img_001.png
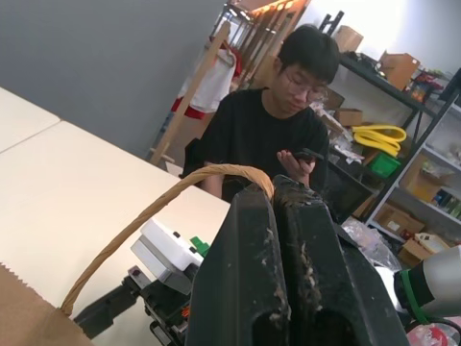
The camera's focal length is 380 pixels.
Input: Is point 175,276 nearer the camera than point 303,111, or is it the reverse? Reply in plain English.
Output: Point 175,276 is in front.
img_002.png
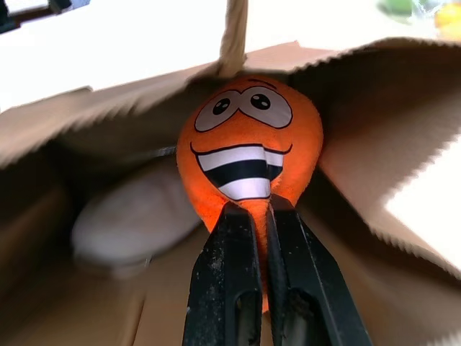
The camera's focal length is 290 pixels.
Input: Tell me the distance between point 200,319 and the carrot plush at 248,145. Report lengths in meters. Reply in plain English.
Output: Around 0.058 m.
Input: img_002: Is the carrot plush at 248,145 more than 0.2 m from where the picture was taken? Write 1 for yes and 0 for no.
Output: 0
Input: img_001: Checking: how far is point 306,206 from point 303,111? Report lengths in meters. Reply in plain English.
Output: Looks like 0.961 m.
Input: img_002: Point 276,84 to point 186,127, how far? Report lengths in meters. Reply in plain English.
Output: roughly 0.042 m
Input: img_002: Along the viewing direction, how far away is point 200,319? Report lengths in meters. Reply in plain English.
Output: Around 0.055 m.
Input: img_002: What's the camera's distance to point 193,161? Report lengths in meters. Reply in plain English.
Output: Around 0.109 m.
